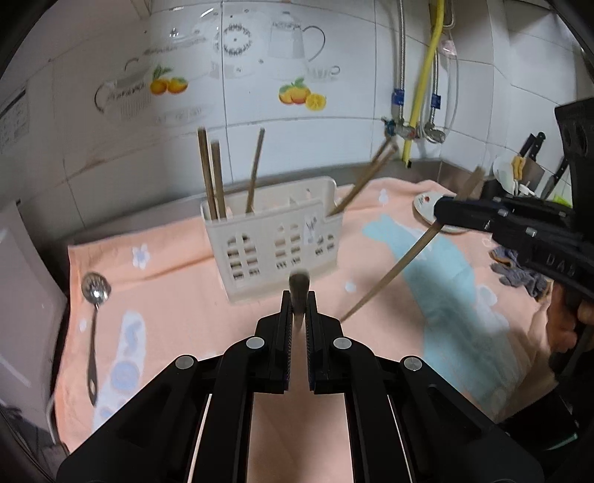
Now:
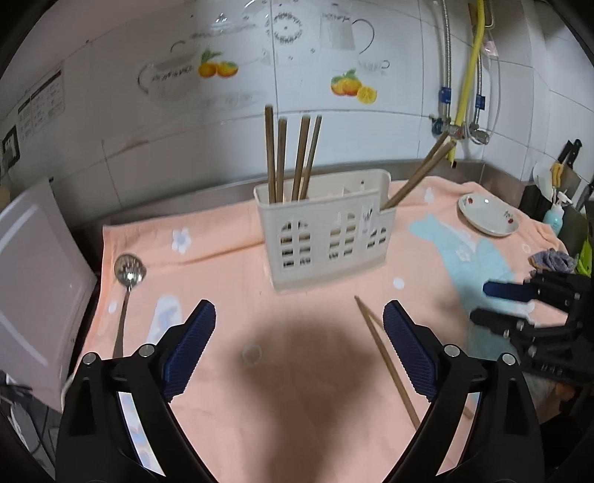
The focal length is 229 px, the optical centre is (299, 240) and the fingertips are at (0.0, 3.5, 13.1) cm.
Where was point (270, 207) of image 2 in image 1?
[213, 224]
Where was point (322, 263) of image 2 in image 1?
[271, 273]
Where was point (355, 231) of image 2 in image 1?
[300, 240]
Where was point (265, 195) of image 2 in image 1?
[208, 213]
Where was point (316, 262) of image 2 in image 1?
[265, 272]
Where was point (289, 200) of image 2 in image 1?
[232, 215]
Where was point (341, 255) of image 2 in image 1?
[289, 264]
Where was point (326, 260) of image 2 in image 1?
[274, 269]
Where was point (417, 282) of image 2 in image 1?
[369, 284]
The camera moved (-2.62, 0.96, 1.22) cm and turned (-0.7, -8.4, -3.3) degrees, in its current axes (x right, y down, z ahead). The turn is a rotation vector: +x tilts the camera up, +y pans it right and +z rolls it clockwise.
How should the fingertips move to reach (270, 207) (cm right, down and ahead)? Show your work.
In image 1: (213, 224)
Lens distortion: too large to triangulate
Depth ≈ 24.1 cm
Right of the camera = (x - centre x) · depth / focal length = (270 - 299) · 24.1 / 229 = -3.1 cm
Down from the camera = (y - centre y) · depth / focal length = (207 - 240) · 24.1 / 229 = -3.5 cm
From the fingertips = (right, down, depth) - fingertips = (-3.1, -3.5, 24.1) - (0.0, 3.5, 13.1) = (-3.1, -7.0, 11.0) cm
If I closed now, would that point be between the fingertips? no
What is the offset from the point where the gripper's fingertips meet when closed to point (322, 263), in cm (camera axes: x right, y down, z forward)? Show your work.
In image 1: (271, 273)
Lens distortion: small
Corrected for the turn = (271, 273) rotated by (0.7, 8.4, 3.3) degrees = (303, 269)
Parallax in x = 303 - 322 = -19 px
Pixels from centre = 303 - 299 = 4 px
Depth = (focal length · move right - pixels from centre · move ahead) / parallax = (229 · (-2.62) - 4 · 1.22) / (-19) = (-599.98 - 4.88) / (-19) = -604.86 / (-19) = 31.8 cm
Right of the camera = (x - centre x) · depth / focal length = (322 - 299) · 31.8 / 229 = 3.2 cm
Down from the camera = (y - centre y) · depth / focal length = (263 - 240) · 31.8 / 229 = 3.2 cm
From the fingertips = (right, down, depth) - fingertips = (3.2, 3.2, 31.8) - (0.0, 3.5, 13.1) = (3.2, -0.3, 18.7) cm
If I closed now, would that point be between the fingertips? no
